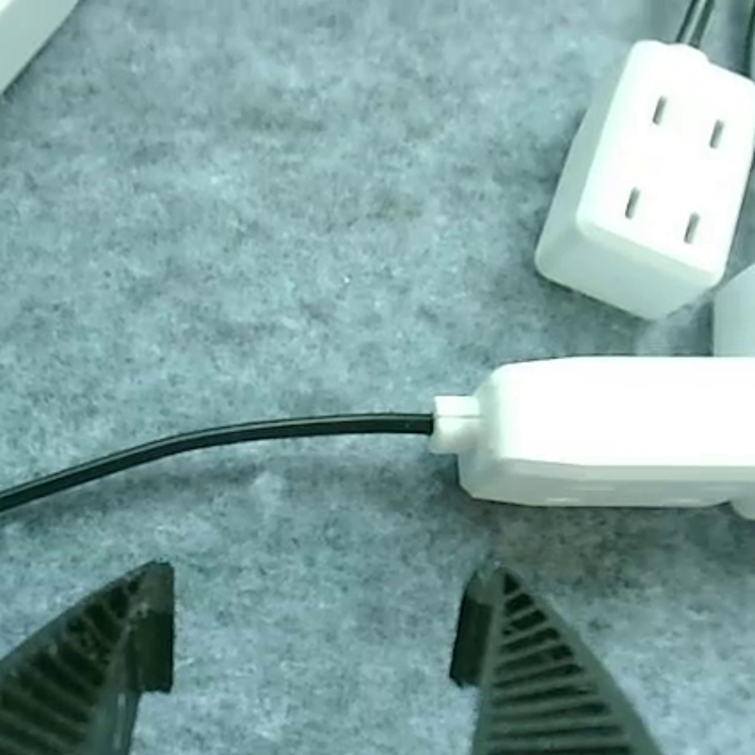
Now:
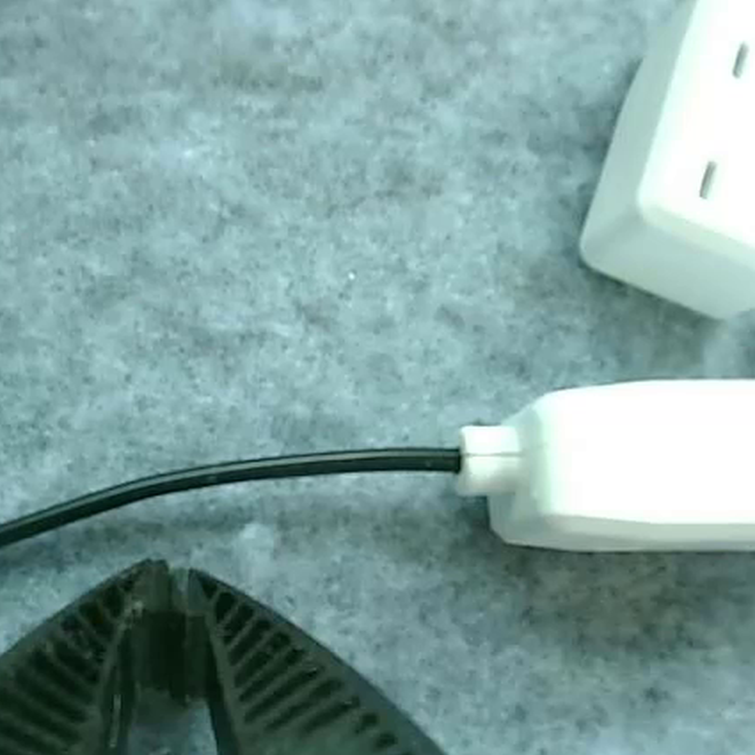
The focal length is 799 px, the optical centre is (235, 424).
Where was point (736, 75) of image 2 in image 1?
[656, 122]
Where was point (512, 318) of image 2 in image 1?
[479, 317]
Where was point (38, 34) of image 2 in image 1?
[91, 84]
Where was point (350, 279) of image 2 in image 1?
[346, 283]
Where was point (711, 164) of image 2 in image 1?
[635, 190]
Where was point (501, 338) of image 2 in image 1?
[470, 333]
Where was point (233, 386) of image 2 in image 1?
[248, 367]
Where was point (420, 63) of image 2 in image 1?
[404, 110]
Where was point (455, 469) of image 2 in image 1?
[429, 431]
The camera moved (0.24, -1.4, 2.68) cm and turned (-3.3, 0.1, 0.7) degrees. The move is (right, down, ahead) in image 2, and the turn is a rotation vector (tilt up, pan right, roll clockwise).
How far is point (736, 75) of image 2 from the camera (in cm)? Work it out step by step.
In image 1: (656, 122)
Lens distortion: small
With the camera's turn undone = (656, 122) rotated by (3.3, -0.1, -0.7) degrees = (660, 63)
Shift in x = 660 - 736 = -76 px
Pixels from centre = 660 - 235 = 425 px
Depth = (focal length · move right - pixels from centre · move ahead) / shift = (799 · 0.24 - 425 · 2.68) / (-76) = (191.76 - 1139) / (-76) = -947.24 / (-76) = 12.5 cm
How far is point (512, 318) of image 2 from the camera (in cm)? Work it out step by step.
In image 1: (479, 317)
Lens distortion: small
With the camera's turn undone = (479, 317) rotated by (3.3, -0.1, -0.7) degrees = (478, 267)
Shift in y = 267 - 318 = -51 px
Pixels from centre = 267 - 424 = -157 px
Depth = (focal length · move down - pixels from centre · move ahead) / shift = (799 · (-1.4) - (-157) · 2.68) / (-51) = (-1118.6 - (-420.76)) / (-51) = -697.84 / (-51) = 13.7 cm
